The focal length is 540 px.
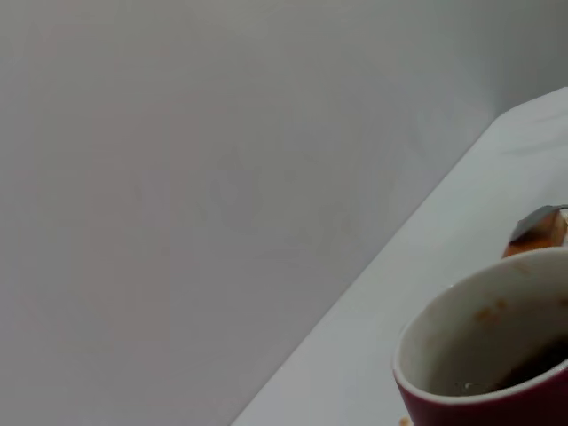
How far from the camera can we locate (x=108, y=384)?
0.462 m

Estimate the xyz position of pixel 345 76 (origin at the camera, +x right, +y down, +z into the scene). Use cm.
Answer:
(7.9, -16.2, 63.2)

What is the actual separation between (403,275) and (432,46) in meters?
0.332

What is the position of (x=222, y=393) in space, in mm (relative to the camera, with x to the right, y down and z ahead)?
(-53, 171, 520)

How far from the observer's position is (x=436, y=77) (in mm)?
720

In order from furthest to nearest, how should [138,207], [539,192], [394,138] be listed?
[394,138] > [539,192] > [138,207]

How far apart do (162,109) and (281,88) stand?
0.459ft

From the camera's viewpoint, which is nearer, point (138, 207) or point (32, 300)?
point (32, 300)

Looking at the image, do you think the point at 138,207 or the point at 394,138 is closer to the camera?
the point at 138,207

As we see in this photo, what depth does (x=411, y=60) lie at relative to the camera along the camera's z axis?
0.695 m

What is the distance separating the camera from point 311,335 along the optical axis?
574 mm

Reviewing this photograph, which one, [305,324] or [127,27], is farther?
[305,324]

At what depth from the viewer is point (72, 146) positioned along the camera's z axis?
458mm

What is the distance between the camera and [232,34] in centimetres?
55.1

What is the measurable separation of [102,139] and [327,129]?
10.00 inches

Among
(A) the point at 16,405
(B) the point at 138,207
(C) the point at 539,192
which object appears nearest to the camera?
(A) the point at 16,405

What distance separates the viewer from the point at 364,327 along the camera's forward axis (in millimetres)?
526

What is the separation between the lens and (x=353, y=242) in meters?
0.625

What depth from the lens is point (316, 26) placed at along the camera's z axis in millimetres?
612

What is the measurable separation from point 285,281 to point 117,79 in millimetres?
258

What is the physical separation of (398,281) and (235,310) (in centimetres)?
17.2

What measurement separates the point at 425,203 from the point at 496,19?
32.4 centimetres

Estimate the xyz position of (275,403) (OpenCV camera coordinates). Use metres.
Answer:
(-0.002, 0.174, 0.503)
